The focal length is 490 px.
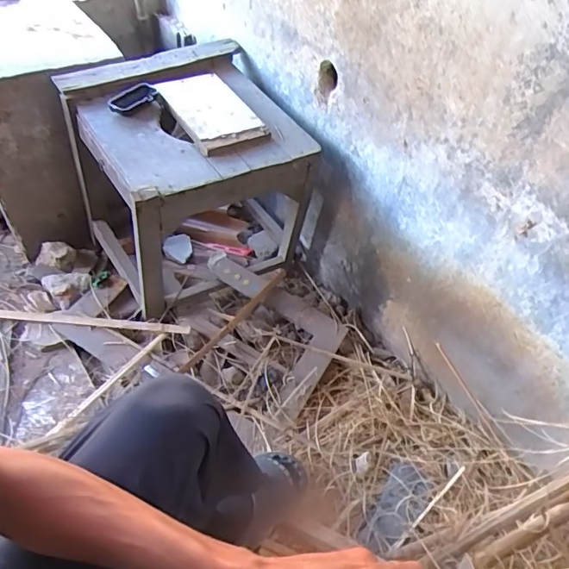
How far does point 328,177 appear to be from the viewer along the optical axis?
1.107 metres

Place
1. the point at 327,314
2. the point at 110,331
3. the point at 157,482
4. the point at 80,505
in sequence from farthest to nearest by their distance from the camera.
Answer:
1. the point at 327,314
2. the point at 110,331
3. the point at 157,482
4. the point at 80,505

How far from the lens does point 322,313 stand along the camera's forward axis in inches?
48.55

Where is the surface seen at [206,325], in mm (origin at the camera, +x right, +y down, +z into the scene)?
(-190, 100, 1196)

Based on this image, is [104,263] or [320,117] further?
[104,263]

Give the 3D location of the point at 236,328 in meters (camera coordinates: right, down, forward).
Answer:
(-0.116, 0.108, 1.188)

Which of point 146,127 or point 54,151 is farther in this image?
point 54,151

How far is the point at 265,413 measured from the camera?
1.072m

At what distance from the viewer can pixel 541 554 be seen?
875 mm

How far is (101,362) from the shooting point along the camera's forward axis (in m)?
1.095

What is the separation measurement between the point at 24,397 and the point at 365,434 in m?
0.737

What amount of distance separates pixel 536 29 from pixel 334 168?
19.10 inches

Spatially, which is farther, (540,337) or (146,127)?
(146,127)

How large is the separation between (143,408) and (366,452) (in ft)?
2.215

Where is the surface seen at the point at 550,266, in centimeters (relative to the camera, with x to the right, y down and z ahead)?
(42.9, -2.8, 79.1)

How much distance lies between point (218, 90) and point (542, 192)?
713mm

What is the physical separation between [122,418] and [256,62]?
99.2 centimetres

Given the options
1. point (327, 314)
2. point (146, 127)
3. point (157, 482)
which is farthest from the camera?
point (327, 314)

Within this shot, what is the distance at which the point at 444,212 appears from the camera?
36.43 inches

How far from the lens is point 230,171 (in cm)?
98.1

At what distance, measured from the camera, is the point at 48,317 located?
3.752 feet

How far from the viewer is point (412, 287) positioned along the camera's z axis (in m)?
1.073

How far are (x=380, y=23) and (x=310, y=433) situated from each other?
807 mm
